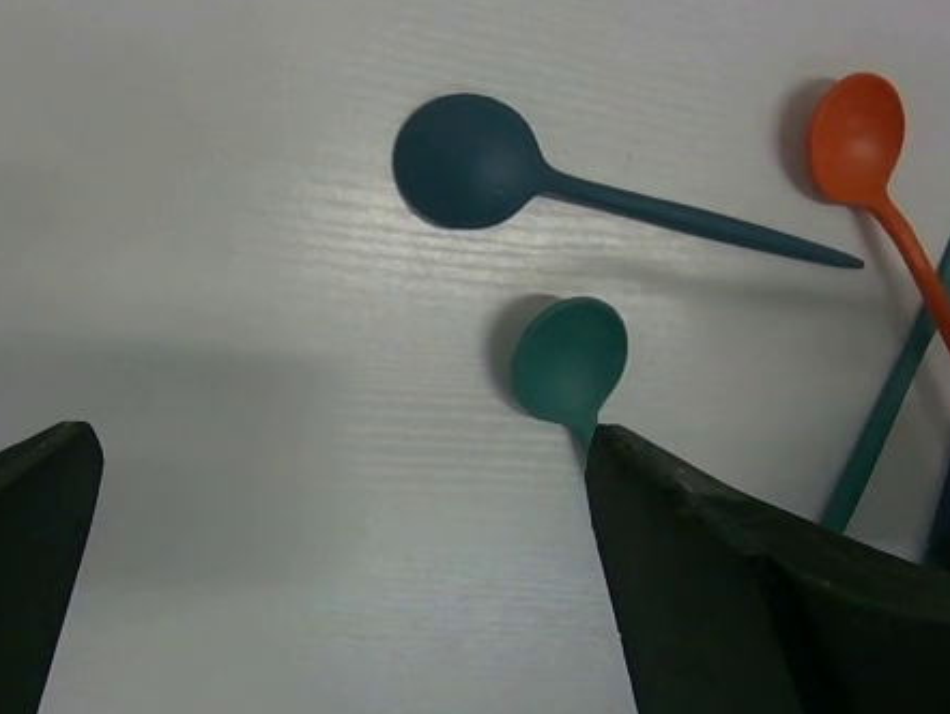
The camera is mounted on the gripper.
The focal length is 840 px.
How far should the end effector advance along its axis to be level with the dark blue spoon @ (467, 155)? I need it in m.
Still 0.128 m.
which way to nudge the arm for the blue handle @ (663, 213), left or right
Right!
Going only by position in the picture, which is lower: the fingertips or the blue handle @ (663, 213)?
The fingertips are lower in the picture.
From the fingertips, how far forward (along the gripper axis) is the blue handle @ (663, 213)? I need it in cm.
About 13.0 cm.
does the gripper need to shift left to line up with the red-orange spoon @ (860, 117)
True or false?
false
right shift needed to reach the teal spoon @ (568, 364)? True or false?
true
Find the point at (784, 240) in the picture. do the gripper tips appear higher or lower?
The gripper tips are lower in the picture.
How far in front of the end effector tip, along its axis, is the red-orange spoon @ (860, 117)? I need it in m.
0.157 m in the pointing direction.
